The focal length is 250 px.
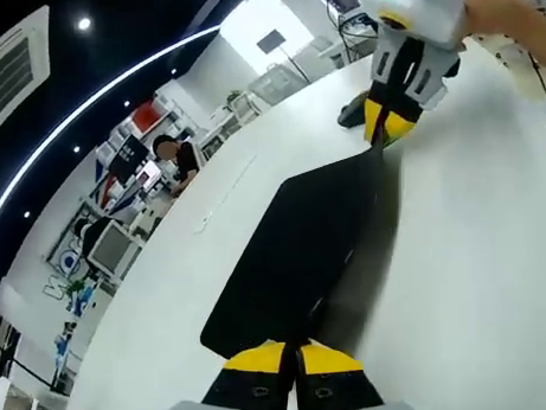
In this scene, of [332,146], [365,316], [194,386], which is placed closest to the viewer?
[365,316]

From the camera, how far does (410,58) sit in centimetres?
18.0

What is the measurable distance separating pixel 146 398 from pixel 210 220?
1.156ft

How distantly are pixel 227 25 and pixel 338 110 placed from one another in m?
5.60

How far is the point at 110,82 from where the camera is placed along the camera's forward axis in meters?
2.88

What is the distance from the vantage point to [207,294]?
29.8 centimetres

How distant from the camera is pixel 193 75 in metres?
5.32

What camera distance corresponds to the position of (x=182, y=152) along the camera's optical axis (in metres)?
2.05

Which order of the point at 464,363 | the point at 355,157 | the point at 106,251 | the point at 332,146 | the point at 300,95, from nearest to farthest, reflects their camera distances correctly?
the point at 464,363
the point at 355,157
the point at 332,146
the point at 300,95
the point at 106,251

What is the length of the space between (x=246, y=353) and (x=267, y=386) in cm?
2.4

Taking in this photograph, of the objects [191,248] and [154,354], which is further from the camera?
[191,248]

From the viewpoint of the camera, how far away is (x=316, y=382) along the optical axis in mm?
67

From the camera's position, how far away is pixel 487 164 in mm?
144

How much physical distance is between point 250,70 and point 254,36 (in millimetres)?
810

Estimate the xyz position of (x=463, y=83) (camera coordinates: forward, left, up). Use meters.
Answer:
(0.237, -0.255, 0.176)

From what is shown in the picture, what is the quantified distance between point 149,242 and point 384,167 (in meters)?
0.90

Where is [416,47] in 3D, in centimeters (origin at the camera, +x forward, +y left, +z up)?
(16.9, -12.8, 15.0)

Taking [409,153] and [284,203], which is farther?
[284,203]

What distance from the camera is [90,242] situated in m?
1.81

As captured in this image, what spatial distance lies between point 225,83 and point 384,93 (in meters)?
5.87

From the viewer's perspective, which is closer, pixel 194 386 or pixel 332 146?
pixel 194 386

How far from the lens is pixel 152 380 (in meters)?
0.24

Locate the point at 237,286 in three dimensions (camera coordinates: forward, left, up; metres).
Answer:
(0.249, 0.038, -0.084)
